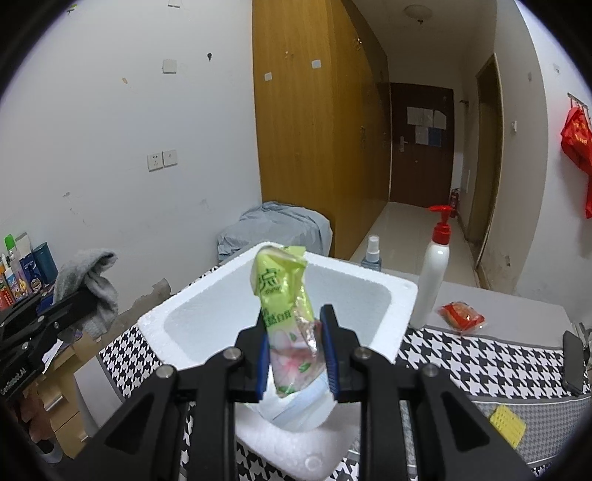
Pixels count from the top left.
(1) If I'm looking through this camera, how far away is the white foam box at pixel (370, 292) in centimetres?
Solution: 19.3
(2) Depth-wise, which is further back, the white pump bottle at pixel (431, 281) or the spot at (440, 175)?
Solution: spot at (440, 175)
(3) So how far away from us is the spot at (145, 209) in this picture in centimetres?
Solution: 91.8
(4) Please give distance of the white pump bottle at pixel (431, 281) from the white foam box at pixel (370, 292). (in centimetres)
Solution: 15.6
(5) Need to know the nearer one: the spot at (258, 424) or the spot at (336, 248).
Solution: spot at (258, 424)
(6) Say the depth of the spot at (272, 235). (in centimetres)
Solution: 127.5
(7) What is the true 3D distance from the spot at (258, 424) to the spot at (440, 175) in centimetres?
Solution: 389.1
